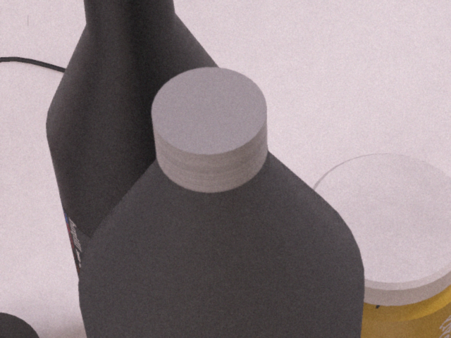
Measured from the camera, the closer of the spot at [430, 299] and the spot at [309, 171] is the spot at [430, 299].
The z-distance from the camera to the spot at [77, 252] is five hundred thirty-six millimetres.
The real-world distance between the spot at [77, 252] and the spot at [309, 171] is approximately two hundred thirteen millimetres.
